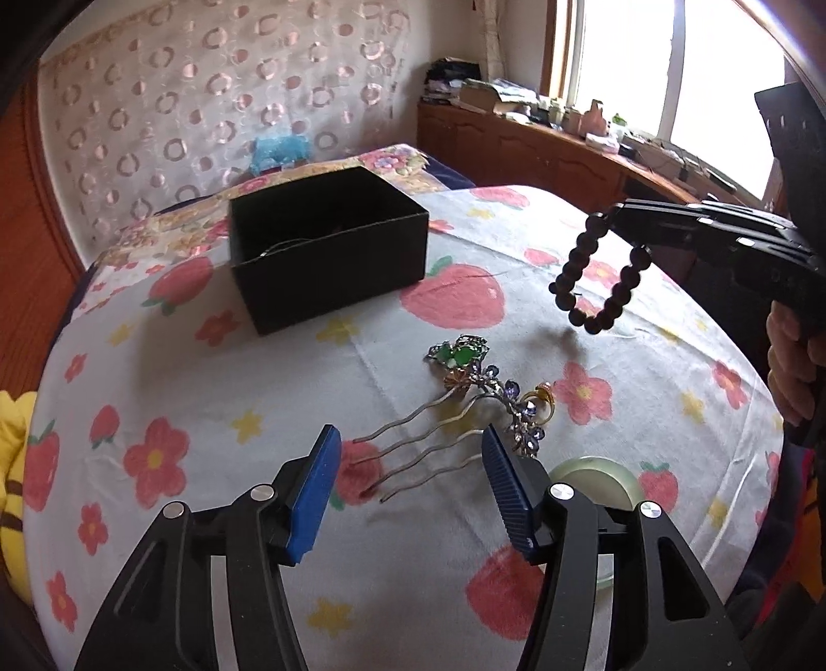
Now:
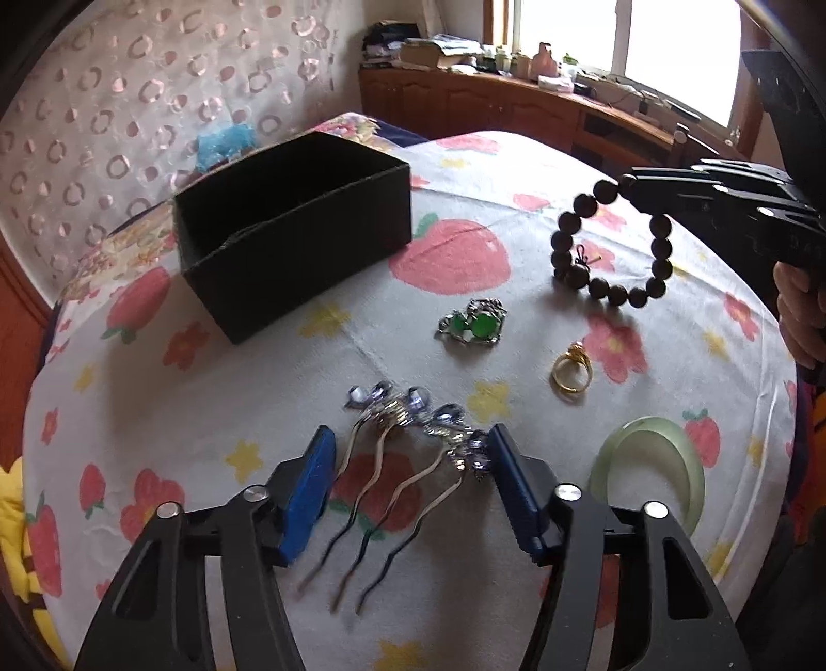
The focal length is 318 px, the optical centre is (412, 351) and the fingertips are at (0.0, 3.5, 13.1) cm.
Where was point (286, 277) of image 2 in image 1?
[313, 289]
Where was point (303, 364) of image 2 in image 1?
[313, 362]
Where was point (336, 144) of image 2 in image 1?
[376, 182]
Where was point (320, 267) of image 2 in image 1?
[342, 286]
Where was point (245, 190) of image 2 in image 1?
[292, 207]
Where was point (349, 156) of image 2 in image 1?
[384, 195]
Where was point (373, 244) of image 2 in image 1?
[389, 276]
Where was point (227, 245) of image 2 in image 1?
[271, 253]
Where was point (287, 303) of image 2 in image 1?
[310, 311]
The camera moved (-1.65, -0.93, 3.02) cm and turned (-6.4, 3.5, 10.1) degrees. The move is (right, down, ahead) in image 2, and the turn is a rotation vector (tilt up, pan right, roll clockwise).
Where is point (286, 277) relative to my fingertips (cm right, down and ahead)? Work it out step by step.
Same point in image 1: (313, 289)
Lens distortion: too large to triangulate
Depth by eye ≈ 15.0 cm
Right of the camera ≈ -6.4 cm
Down from the camera ≈ -3.7 cm
Offset = (right, down, depth) - fingertips = (-6.4, -3.7, 15.0) - (0.0, 3.5, 13.1) = (-6.4, -7.2, 1.9) cm
Between the fingers? no
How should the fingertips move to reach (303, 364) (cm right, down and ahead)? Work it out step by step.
Same point in image 1: (313, 362)
Lens distortion: small
Corrected for the turn = (313, 362) rotated by (6.4, -3.5, -10.1) degrees = (292, 346)
Parallax in y = 346 - 364 = -18 px
Pixels from centre = 346 - 351 = -5 px
Depth = (focal length * move down - pixels from centre * move ahead) / parallax = (318 * (-0.93) - (-5) * 3.02) / (-18) = (-295.74 - (-15.1)) / (-18) = -280.64 / (-18) = 15.6 cm
Right of the camera ≈ -5.6 cm
Down from the camera ≈ 0.7 cm
Offset = (right, down, depth) - fingertips = (-5.6, 0.7, 15.6) - (0.0, 3.5, 13.1) = (-5.6, -2.8, 2.5) cm
Between the fingers? no
